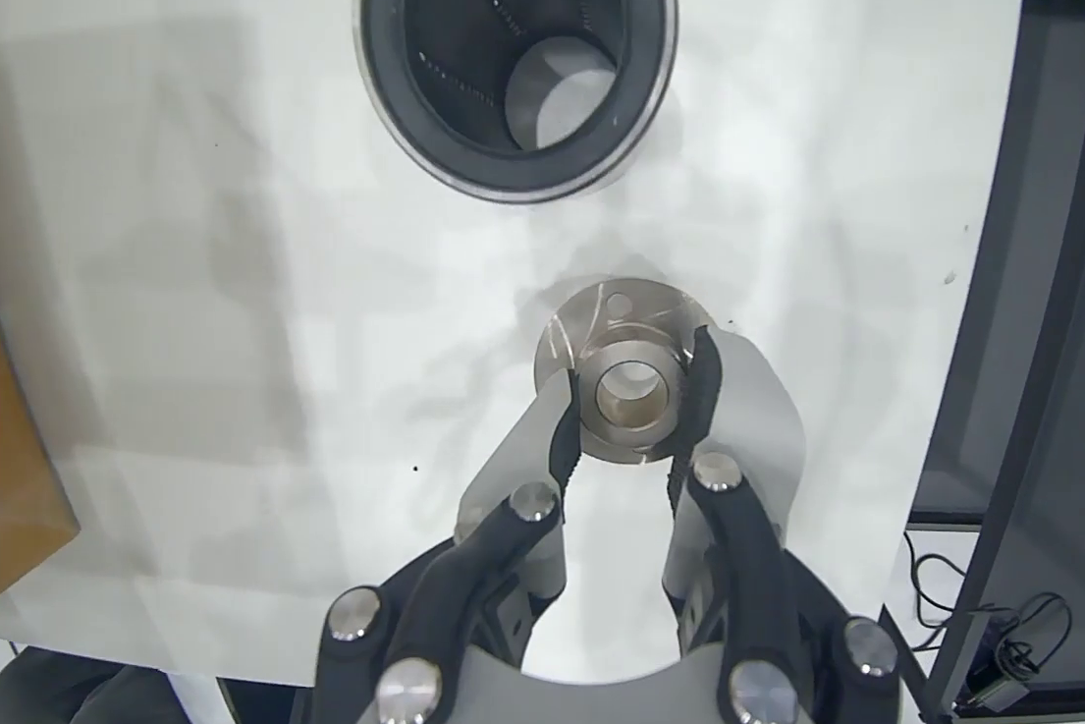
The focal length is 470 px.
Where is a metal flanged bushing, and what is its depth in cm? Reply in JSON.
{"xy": [516, 6], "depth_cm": 10.1}
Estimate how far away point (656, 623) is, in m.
0.21
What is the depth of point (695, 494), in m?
0.09
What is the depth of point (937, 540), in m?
0.82
